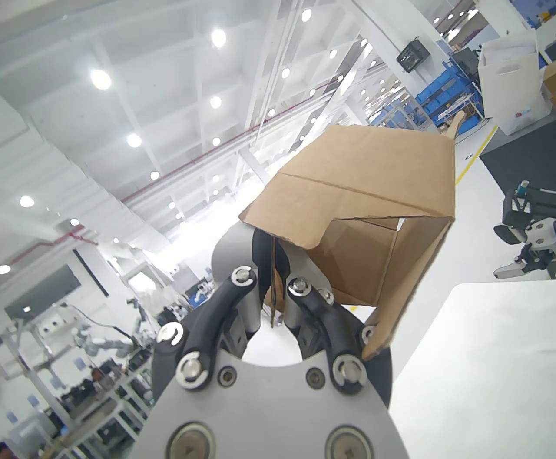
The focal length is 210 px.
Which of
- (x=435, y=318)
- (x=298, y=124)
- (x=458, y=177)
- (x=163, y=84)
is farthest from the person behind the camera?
(x=298, y=124)

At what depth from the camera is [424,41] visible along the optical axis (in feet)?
16.217

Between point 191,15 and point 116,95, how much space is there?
2.564m

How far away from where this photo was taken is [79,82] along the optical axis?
13.342ft

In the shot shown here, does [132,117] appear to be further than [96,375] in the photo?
Yes

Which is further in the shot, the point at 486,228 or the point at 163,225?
the point at 163,225

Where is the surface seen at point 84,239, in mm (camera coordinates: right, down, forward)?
(-5946, 223, 6321)

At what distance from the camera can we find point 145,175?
23.081ft

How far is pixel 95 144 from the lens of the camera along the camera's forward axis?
5309 millimetres

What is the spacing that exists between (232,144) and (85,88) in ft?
15.733

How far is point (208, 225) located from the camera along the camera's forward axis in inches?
347.97

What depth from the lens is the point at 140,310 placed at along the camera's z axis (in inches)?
153.72

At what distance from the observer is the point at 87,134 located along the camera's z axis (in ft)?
16.429

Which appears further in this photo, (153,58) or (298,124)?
(298,124)

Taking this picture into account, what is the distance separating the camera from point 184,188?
26.829 feet

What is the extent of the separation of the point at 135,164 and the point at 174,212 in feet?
7.325

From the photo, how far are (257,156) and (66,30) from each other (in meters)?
6.465

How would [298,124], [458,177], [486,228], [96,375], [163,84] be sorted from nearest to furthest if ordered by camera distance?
[486,228], [458,177], [96,375], [163,84], [298,124]

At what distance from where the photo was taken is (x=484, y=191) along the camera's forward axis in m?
2.270

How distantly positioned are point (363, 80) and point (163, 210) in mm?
8741

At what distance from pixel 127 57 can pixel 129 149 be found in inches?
95.84

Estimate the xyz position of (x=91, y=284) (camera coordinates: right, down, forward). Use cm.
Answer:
(-548.6, 160.3, 605.5)

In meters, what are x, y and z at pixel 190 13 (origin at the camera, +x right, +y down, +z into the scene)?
(-1.834, -4.923, 4.291)
